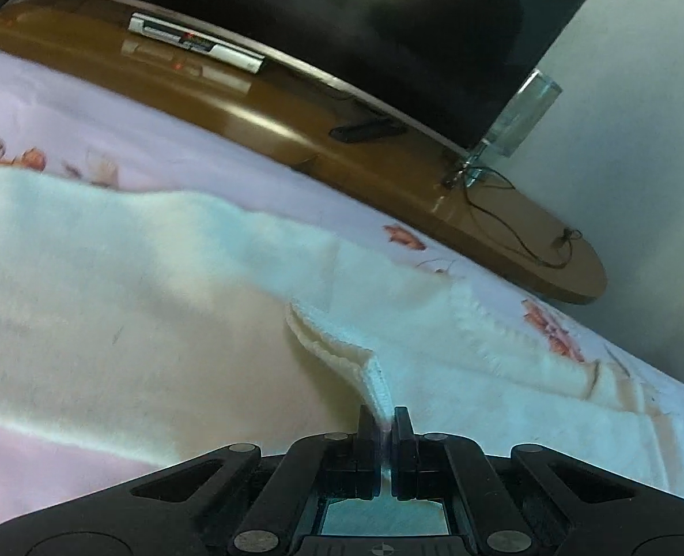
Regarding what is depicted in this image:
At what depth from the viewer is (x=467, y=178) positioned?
801 millimetres

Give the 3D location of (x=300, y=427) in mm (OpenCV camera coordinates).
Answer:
(-15, 50, 140)

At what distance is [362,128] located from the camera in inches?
25.77

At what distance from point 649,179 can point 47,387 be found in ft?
4.005

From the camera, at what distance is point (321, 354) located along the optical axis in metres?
0.159

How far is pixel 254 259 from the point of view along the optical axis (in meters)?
0.191

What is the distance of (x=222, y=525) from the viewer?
0.067 metres

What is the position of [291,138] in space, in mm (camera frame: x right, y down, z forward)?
(-69, -187, 558)

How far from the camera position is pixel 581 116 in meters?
0.848

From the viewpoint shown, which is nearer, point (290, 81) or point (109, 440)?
point (109, 440)

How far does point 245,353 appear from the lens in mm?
152

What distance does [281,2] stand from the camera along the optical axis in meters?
0.575

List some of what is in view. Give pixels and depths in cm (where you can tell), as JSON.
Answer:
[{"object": "ribbed hem", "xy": [337, 344]}, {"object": "white garment", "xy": [112, 289], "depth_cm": 14.6}]

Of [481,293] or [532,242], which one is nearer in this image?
[481,293]

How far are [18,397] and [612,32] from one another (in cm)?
110.7

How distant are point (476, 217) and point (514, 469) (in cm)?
62.6

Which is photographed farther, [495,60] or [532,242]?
[532,242]

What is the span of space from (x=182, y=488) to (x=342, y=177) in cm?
52.6
